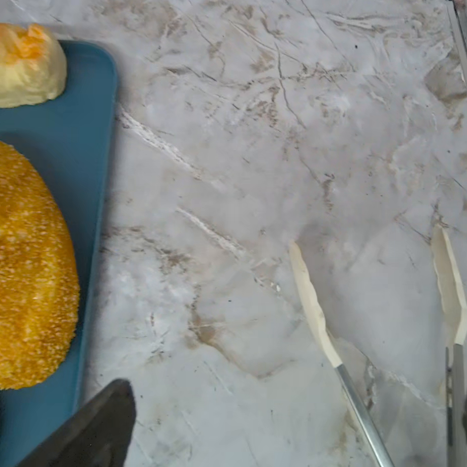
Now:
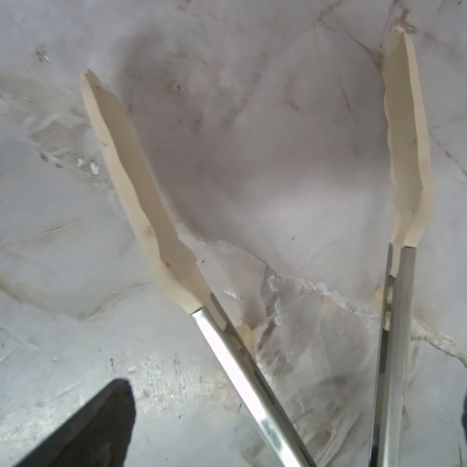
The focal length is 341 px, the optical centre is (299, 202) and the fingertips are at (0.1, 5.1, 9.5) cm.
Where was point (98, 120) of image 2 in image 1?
[299, 258]
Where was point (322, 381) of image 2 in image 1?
[406, 458]
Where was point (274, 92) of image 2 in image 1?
[372, 255]
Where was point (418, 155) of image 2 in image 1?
[457, 290]
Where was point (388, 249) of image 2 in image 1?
[445, 351]
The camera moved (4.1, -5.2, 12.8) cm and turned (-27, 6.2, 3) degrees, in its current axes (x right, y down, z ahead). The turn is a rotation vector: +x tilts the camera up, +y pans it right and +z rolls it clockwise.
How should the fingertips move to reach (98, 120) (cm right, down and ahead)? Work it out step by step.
Match in image 1: (299, 258)
Lens distortion: small
Corrected for the turn = (299, 258) rotated by (27, -6.2, -3) degrees = (259, 94)
Shift in x = 259 - 98 = 161 px
Pixels from centre = 259 - 299 = -40 px
Depth = (focal length * move right - pixels from centre * move ahead) / shift = (341 * 4.1 - (-40) * 12.8) / 161 = (1398.1 - (-512)) / 161 = 1910.1 / 161 = 11.9 cm
Right of the camera ≈ -7.0 cm
Down from the camera ≈ -2.7 cm
From the fingertips = (right, down, depth) - fingertips = (-7.0, -2.7, 11.9) - (0.1, 5.1, 9.5) = (-7.1, -7.8, 2.4) cm
Between the fingers? no
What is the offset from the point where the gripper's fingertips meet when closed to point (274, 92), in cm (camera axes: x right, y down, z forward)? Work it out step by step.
Match in image 1: (372, 255)
Lens distortion: small
Corrected for the turn = (372, 255) rotated by (27, -6.2, -3) degrees = (334, 87)
Shift in x = 334 - 274 = 60 px
Pixels from centre = 334 - 299 = 35 px
Depth = (focal length * move right - pixels from centre * move ahead) / shift = (341 * 4.1 - 35 * 12.8) / 60 = (1398.1 - 448) / 60 = 950.1 / 60 = 15.8 cm
Right of the camera ≈ -1.2 cm
Down from the camera ≈ -4.8 cm
From the fingertips = (right, down, depth) - fingertips = (-1.2, -4.8, 15.8) - (0.1, 5.1, 9.5) = (-1.3, -9.9, 6.3) cm
Between the fingers? no
